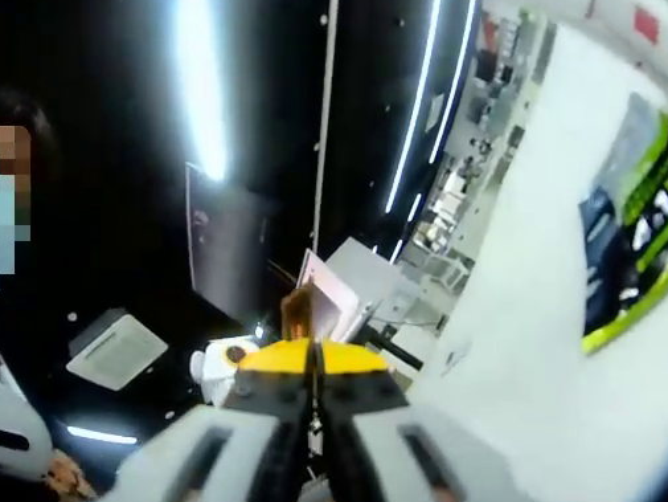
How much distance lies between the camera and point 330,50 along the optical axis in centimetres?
230.8

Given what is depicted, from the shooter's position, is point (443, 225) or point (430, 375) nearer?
point (430, 375)

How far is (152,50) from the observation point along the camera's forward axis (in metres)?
1.200

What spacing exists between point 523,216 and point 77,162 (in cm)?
231.2

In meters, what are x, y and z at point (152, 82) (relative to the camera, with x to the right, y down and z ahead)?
(-1.253, -1.147, 1.362)

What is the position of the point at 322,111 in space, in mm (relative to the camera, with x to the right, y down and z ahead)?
(-117, -1575, 2882)

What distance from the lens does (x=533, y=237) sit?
0.309 m

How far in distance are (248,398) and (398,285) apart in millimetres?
4711

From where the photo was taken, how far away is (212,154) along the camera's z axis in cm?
198.8

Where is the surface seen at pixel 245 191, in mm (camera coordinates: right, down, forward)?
(-243, -162, 724)

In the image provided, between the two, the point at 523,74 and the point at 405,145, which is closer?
the point at 523,74

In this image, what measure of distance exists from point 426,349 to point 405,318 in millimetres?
2541

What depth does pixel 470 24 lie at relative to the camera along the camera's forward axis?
3531mm

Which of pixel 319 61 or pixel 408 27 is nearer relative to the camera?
pixel 319 61

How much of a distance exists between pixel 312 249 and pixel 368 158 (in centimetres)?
180.4

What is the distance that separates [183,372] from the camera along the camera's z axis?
336.0 cm

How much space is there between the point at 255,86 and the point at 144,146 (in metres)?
1.100

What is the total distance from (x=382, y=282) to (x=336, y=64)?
11.644 ft

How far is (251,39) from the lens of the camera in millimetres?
1693

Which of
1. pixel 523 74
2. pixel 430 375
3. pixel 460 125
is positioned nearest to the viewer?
pixel 430 375

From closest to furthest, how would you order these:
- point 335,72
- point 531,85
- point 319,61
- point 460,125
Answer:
point 531,85, point 319,61, point 335,72, point 460,125

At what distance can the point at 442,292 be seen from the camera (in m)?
3.527

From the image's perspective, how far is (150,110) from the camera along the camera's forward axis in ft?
4.865
